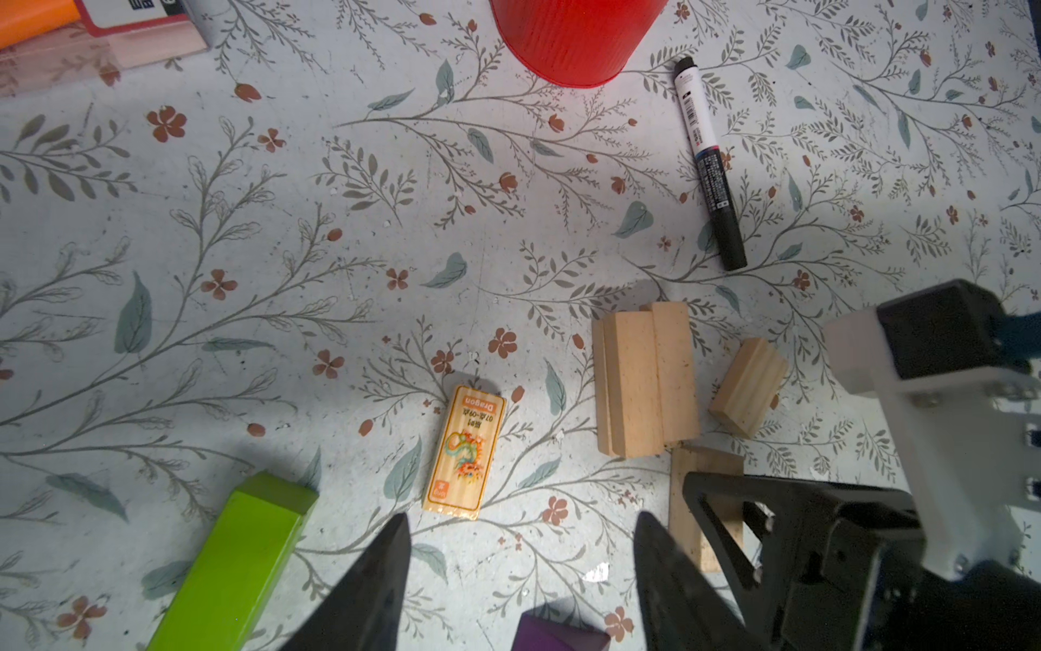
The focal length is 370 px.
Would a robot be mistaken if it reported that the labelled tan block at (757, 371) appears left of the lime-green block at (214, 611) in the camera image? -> Yes.
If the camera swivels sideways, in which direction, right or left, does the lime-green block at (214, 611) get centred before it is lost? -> Left.
